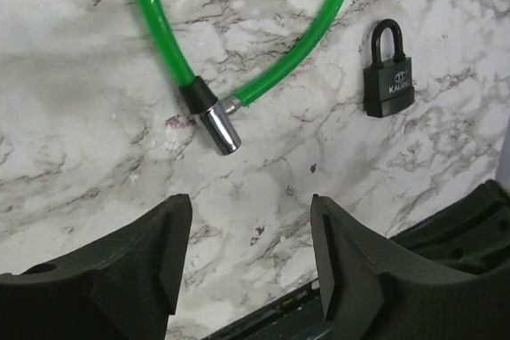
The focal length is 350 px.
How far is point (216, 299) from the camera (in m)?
0.319
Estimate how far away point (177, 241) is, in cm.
12.7
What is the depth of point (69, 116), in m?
0.206
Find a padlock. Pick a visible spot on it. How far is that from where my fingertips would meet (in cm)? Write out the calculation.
Where the fingertips would meet: at (250, 203), depth ≈ 14.9 cm
Padlock: at (388, 76), depth ≈ 33.1 cm
Ahead = object depth - fingertip depth = 33.1 - 14.9 = 18.2 cm
Right of the fingertips ≈ 12.4 cm
Down from the fingertips ≈ -9.8 cm
Straight-line distance = √(ahead² + right² + down²) = √(18.2² + 12.4² + (-9.8)²) = 24.1 cm
